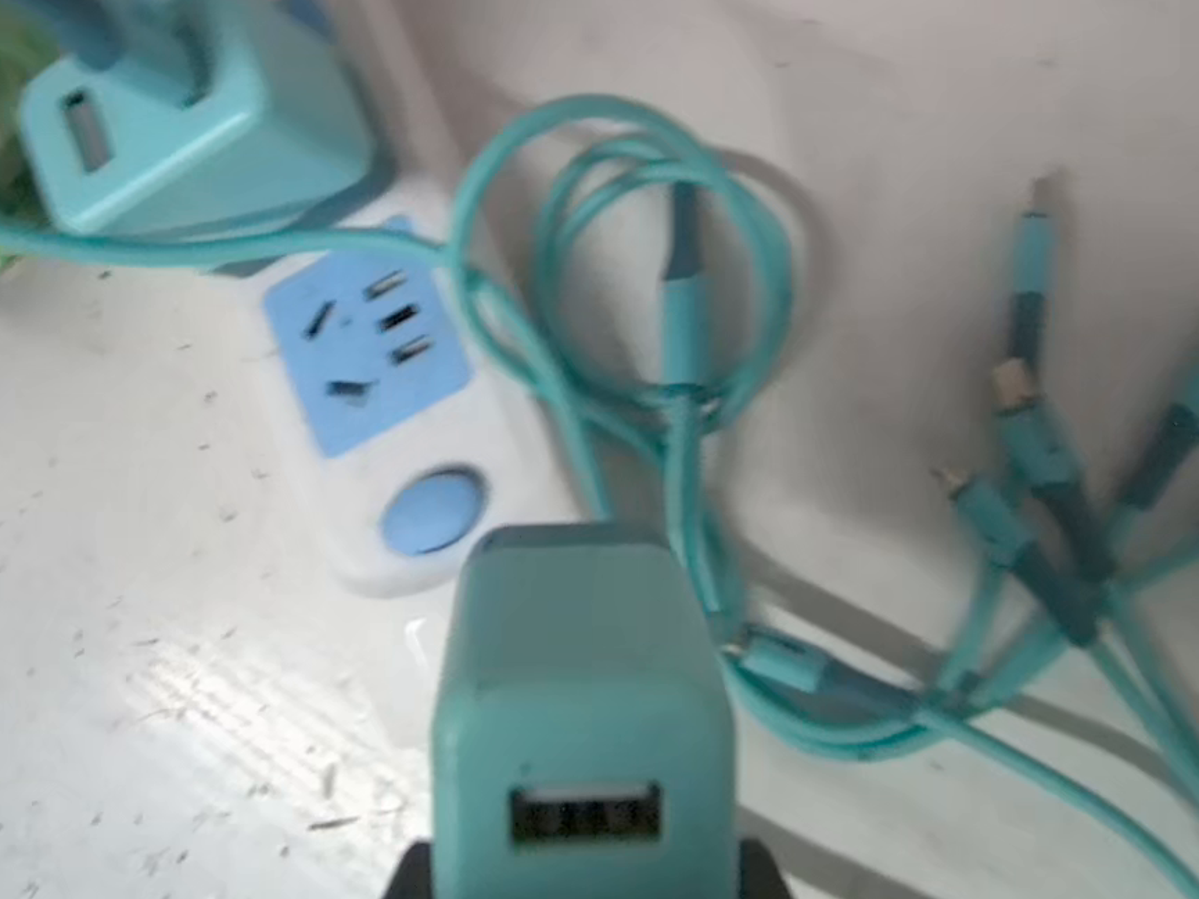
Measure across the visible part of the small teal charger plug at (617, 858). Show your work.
Actual size ≈ 2.5 cm
Edge pixels: (434, 860), (736, 857)
Size in the image = √((736 − 434)² + (860 − 857)²) = 302 px
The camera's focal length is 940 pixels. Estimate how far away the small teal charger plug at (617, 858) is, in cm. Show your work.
Distance = focal length × actual size / size in the image = 940 × 2.5 / 302 = 7.8 cm
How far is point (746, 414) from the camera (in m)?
0.189
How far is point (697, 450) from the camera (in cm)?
18.3
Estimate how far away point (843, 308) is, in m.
0.187
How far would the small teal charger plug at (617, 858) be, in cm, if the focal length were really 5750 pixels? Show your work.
Distance = focal length × actual size / size in the image = 5750 × 2.5 / 302 = 47.6 cm
